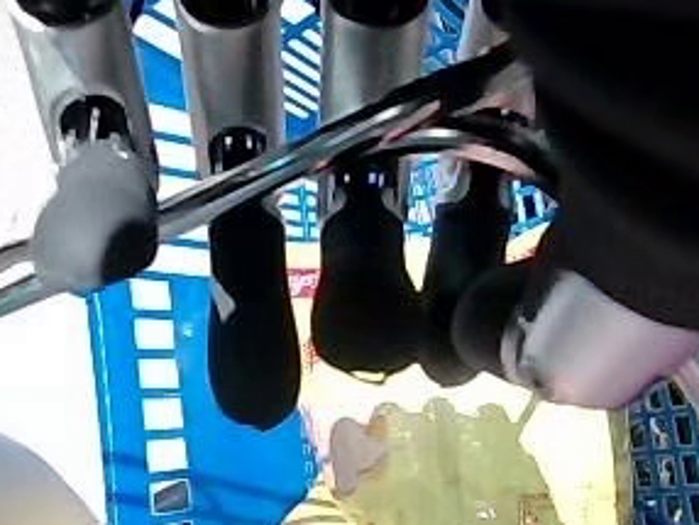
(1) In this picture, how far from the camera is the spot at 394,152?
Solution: 5.2 inches
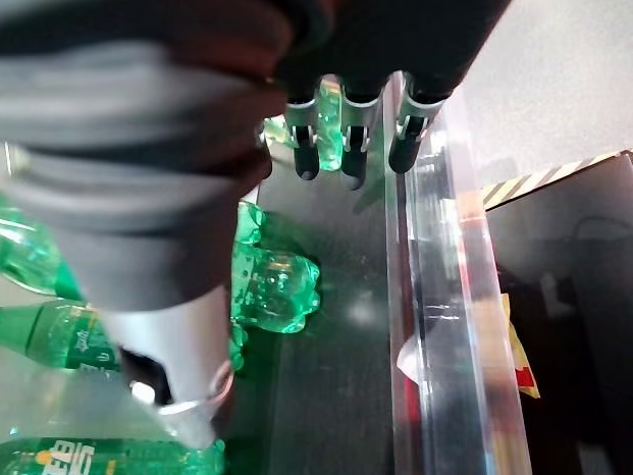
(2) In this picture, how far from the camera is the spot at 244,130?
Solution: 2.1 inches
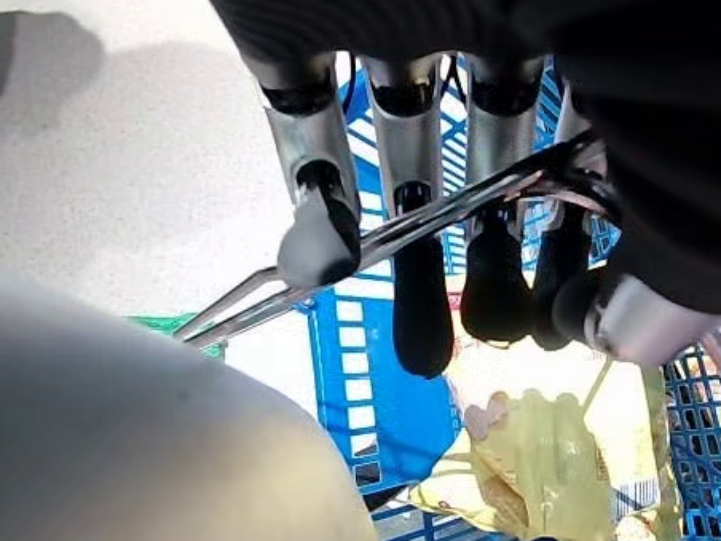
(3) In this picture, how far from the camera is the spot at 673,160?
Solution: 2.3 inches
